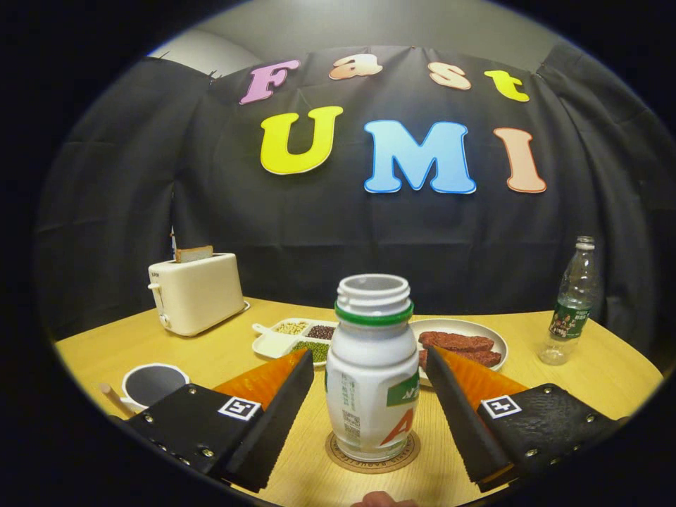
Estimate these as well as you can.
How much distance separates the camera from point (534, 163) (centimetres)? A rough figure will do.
Approximately 49 cm.
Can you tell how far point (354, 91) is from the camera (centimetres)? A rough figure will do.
Approximately 64 cm.
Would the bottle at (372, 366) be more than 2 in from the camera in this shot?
Yep.
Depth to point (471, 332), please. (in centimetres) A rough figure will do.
Approximately 33 cm.
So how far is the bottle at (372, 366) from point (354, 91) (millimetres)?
Approximately 911 mm.
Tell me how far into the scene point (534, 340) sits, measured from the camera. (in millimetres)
Approximately 278 mm.
